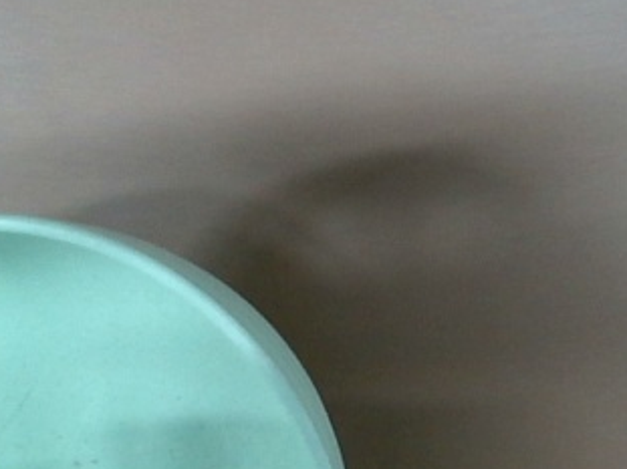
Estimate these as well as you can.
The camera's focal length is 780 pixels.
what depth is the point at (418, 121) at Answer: 8 in.
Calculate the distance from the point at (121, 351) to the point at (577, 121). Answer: 5 in.
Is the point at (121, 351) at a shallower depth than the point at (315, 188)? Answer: Yes.
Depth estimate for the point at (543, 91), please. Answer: 8 in.
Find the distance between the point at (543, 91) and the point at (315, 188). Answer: 3 in.
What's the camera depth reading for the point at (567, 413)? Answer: 9 in.
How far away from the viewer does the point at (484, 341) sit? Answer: 9 in.
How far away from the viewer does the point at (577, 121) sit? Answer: 8 in.
